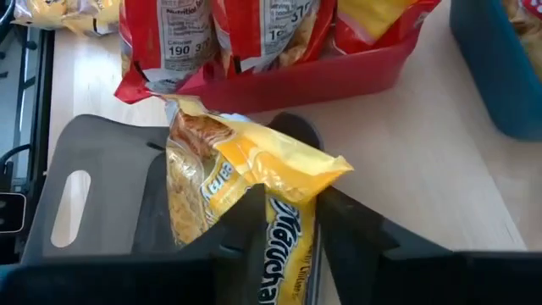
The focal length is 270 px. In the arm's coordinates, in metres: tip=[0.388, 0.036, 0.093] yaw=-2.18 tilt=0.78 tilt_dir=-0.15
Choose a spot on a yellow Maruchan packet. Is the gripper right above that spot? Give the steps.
Yellow Maruchan packet: pixel (246, 161)
Spot straight below the gripper: (296, 199)
Error right in the image ≈ -0.016 m
Error up in the image ≈ 0.014 m
Image right, in the arm's axes = (cos(yaw), sin(yaw)) = (cos(-2.18), sin(-2.18)) = (-0.572, -0.820)
Image up, in the arm's axes = (-sin(yaw), cos(yaw)) = (0.820, -0.572)
Move = error right × image right + error up × image up = -0.016 × (-0.572, -0.820) + 0.014 × (0.820, -0.572) = (0.021, 0.005) m
Target = tip + move = (0.388, 0.036) + (0.021, 0.005) = (0.409, 0.041) m
Length of the move = √(0.021² + 0.005²) = 0.022 m
Lined up (within 0.02 m)? 0.022 ≥ 0.02, so no
